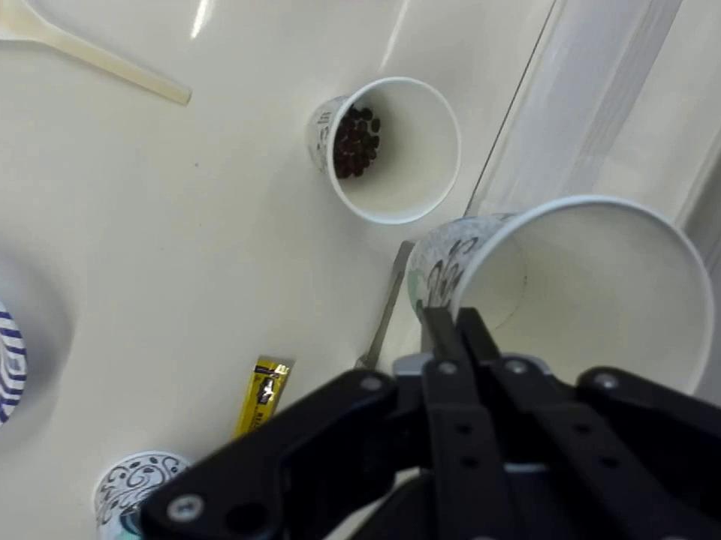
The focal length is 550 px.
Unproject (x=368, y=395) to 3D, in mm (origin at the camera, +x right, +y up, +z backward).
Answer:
(2, -26, -114)

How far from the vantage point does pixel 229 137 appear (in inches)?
16.12

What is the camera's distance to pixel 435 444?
9.3 cm

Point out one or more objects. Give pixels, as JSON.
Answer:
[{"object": "held cup", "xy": [607, 292]}]

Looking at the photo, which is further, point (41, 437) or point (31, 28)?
point (41, 437)

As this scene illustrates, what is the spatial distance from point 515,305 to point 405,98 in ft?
0.57

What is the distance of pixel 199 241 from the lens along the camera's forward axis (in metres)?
0.43

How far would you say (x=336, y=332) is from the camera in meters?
0.49

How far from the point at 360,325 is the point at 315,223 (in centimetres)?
10.7

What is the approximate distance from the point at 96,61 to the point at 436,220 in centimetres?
28.9

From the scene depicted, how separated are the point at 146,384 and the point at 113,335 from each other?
0.05 meters

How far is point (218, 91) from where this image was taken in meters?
0.40

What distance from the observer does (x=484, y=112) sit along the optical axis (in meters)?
0.47

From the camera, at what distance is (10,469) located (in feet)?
1.41

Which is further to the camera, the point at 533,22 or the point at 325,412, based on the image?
the point at 533,22

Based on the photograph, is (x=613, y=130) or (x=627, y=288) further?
(x=613, y=130)

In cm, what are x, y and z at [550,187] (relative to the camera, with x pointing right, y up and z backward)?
(14.6, 6.3, -42.4)

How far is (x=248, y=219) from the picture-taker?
1.423 ft
